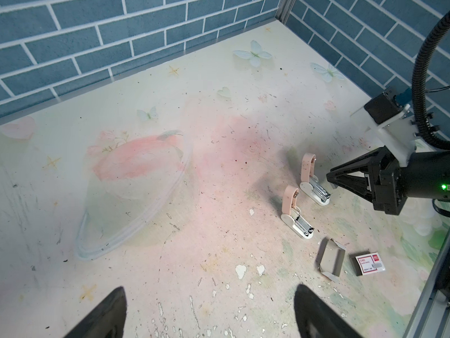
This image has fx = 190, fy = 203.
Which way, left or right, should you tell someone standing in front of the camera and facing it to turn so the open staple box at (332, 257) is straight ahead?
Left
Dragging the red-and-white box at (369, 263) to the left in the image: away from the centre or toward the centre?
Toward the centre
